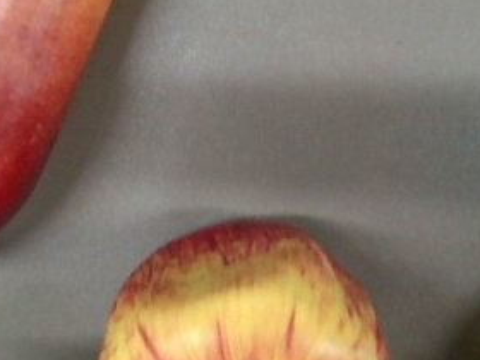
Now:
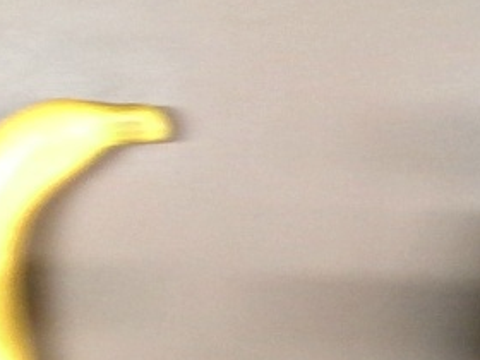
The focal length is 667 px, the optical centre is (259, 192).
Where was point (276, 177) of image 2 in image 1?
out of view
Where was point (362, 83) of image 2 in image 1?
out of view
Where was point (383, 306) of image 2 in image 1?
out of view
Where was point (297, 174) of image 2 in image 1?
out of view
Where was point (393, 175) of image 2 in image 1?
out of view
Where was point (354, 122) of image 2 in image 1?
out of view
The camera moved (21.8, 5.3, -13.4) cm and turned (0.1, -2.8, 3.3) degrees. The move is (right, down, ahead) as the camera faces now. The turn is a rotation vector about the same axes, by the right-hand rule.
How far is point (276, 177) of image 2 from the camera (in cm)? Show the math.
Same point in image 1: out of view, so can't triangulate
Depth ≈ 31.9 cm
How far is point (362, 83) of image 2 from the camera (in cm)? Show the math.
Same point in image 1: out of view, so can't triangulate
Depth ≈ 31.3 cm
